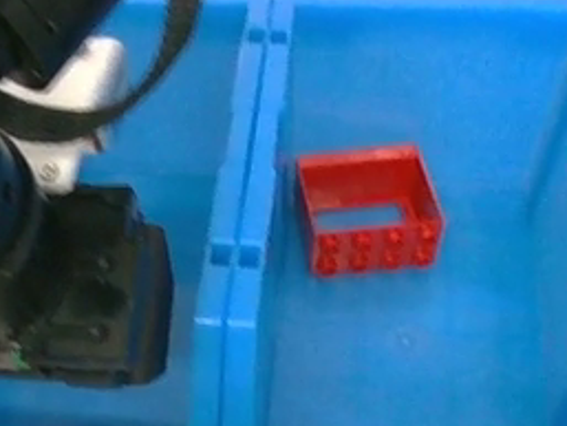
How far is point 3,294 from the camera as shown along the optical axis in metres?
0.234

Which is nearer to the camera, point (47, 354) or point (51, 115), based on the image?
point (51, 115)

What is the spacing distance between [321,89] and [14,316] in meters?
0.249

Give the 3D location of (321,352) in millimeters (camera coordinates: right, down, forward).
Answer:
(18, 68, 421)

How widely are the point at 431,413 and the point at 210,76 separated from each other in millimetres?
199

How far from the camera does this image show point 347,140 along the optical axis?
1.571 ft

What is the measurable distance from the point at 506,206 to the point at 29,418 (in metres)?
0.275

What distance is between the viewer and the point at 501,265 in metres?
0.462

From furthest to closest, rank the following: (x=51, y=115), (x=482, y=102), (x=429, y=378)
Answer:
(x=482, y=102) > (x=429, y=378) > (x=51, y=115)

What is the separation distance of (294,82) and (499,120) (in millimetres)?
105

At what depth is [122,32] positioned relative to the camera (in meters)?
0.437

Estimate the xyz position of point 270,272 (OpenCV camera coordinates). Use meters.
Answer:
(-0.006, 0.025, 0.359)

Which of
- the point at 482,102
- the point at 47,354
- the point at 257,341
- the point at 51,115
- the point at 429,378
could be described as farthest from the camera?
the point at 482,102

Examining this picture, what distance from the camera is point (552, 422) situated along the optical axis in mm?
392

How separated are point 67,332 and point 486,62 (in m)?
0.270

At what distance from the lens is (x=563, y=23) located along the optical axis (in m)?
0.429

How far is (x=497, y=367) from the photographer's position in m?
0.418

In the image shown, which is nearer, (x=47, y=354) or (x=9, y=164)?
(x=9, y=164)

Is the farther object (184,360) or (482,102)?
(482,102)

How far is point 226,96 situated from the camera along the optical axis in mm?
457

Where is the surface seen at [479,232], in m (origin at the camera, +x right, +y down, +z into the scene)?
(0.101, 0.012, 0.478)

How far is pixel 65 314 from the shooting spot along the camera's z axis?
0.259 metres

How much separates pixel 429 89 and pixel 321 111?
54 mm
